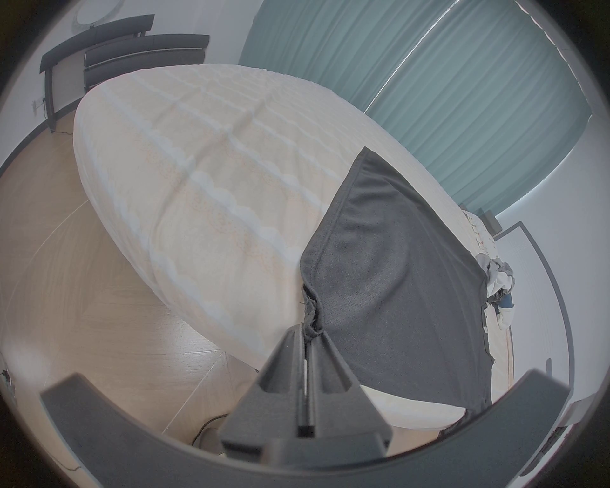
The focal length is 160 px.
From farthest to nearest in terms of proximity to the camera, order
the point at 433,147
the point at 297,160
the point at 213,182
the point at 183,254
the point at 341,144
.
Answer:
the point at 433,147 > the point at 341,144 > the point at 297,160 > the point at 213,182 > the point at 183,254

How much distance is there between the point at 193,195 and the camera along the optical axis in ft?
0.40

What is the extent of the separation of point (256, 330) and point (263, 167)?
0.539 ft

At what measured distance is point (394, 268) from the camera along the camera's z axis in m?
0.18

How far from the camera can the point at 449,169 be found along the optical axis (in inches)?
45.11

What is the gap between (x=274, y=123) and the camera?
242 mm

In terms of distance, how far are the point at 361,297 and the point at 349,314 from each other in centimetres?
2.2

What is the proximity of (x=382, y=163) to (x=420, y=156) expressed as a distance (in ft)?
4.65

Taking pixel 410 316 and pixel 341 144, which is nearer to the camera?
pixel 410 316

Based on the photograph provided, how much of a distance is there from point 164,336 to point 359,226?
21.53 inches

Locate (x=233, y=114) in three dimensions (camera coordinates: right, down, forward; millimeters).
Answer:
(-110, -200, 202)

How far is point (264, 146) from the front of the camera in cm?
19.6

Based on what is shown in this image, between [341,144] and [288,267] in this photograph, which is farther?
[341,144]

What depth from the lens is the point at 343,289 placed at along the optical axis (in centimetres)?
14.2

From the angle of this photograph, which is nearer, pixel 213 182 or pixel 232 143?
pixel 213 182

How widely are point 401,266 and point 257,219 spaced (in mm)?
180

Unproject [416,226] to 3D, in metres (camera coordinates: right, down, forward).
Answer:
(0.206, -0.034, 0.269)

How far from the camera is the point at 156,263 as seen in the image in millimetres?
104

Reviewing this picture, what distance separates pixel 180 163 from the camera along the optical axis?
127mm

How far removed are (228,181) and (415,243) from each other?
28.0 cm

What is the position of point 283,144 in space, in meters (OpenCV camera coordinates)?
(-0.031, -0.147, 0.218)

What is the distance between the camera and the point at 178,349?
333mm

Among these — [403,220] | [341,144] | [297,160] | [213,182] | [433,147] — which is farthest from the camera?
[433,147]
